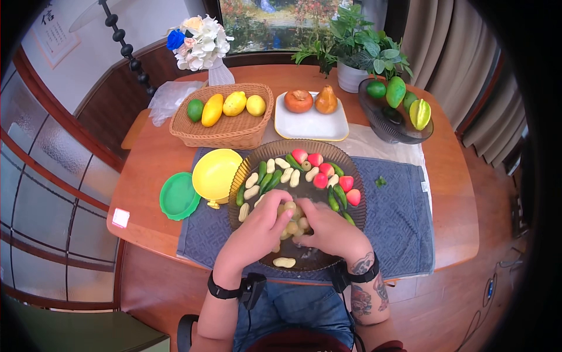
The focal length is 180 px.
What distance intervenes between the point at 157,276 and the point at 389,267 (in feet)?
4.534

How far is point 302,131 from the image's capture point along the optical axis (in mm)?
472

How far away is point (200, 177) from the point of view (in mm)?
409

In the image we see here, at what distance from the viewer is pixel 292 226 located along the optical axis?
0.301 meters

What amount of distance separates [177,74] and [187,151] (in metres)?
0.810

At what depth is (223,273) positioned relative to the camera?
0.245 metres

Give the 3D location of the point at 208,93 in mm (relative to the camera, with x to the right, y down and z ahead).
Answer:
(-170, -297, 531)

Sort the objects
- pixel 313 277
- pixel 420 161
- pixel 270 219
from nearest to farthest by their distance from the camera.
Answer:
pixel 270 219 < pixel 313 277 < pixel 420 161

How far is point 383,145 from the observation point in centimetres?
43.0

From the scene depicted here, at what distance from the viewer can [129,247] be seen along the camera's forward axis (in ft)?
3.540

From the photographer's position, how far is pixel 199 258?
384 mm

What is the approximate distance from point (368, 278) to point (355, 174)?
202 millimetres

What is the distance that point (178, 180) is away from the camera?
18.40 inches

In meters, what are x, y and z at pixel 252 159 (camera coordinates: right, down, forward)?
(-0.016, -0.050, 0.381)

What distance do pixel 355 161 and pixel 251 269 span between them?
0.371 metres

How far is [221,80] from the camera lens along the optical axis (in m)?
0.579

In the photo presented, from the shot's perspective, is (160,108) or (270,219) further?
(160,108)

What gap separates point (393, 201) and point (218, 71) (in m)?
0.694

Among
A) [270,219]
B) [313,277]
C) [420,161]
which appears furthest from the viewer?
[420,161]

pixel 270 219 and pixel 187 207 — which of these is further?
pixel 187 207

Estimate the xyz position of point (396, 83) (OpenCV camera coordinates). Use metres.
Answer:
(0.418, -0.302, 0.364)

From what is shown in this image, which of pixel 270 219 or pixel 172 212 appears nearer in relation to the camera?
pixel 270 219

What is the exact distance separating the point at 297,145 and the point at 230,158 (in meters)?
0.162
